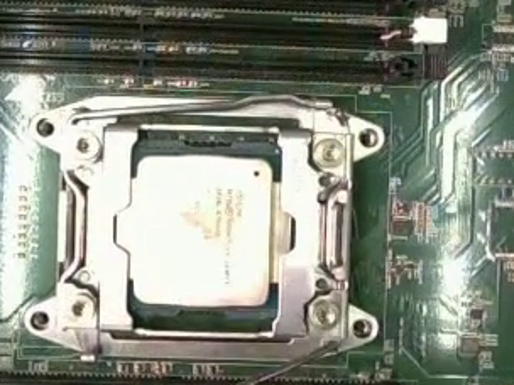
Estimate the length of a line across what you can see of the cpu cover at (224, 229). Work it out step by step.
Physical size ≈ 8.2 cm
Opposite edges: (61, 227), (349, 232)
Apparent size = √((349 − 61)² + (232 − 227)²) = 288 px
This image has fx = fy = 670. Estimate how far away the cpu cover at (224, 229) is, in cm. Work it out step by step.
Depth = focal length × physical size ÷ apparent size = 670 × 8.2 ÷ 288 = 19.1 cm
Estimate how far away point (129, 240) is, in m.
0.188
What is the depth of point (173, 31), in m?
0.193
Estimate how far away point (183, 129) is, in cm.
18.9
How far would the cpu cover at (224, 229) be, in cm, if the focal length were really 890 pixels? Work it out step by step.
Depth = focal length × physical size ÷ apparent size = 890 × 8.2 ÷ 288 = 25.3 cm
